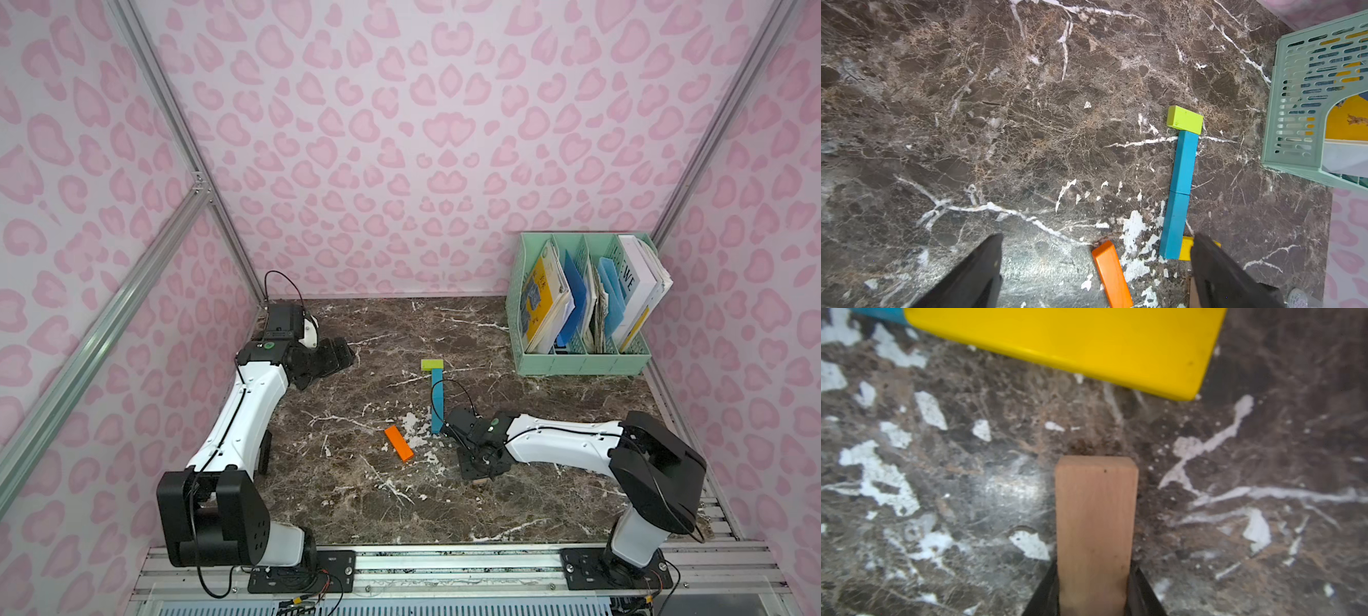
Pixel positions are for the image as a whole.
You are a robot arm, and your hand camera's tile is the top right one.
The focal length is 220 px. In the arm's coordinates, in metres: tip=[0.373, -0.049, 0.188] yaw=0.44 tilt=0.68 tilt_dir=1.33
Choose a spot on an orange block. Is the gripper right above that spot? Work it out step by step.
Orange block: at (1111, 277)
Where the gripper would land: (1028, 178)
Error right in the image ≈ 0.105 m
Error up in the image ≈ -0.128 m
Image right, in the arm's axes = (cos(yaw), sin(yaw)) = (cos(0.44), sin(0.44)) = (0.905, 0.426)
Image up, in the arm's axes = (-sin(yaw), cos(yaw)) = (-0.426, 0.905)
Move = error right × image right + error up × image up = 0.105 × (0.905, 0.426) + (-0.128) × (-0.426, 0.905) = (0.150, -0.071) m
Target = tip + move = (0.373, -0.049) + (0.150, -0.071) = (0.523, -0.120) m
Length of the move = √(0.150² + (-0.071)²) = 0.166 m
Lined up (within 0.02 m)? 0.166 ≥ 0.02, so no
